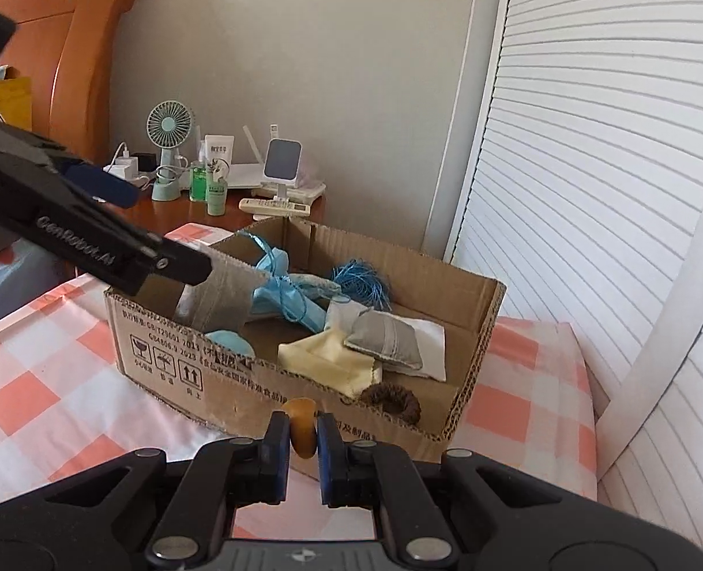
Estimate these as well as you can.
Of point (110,108) and point (17,271), which one is farther from the camera? Point (110,108).
Of point (55,199) and point (217,248), which one is farther from the camera? Point (217,248).
Of point (573,562) and point (219,71), which one is farther from the camera? Point (219,71).
Point (542,379) is how far from the camera? Around 39.9 centimeters.
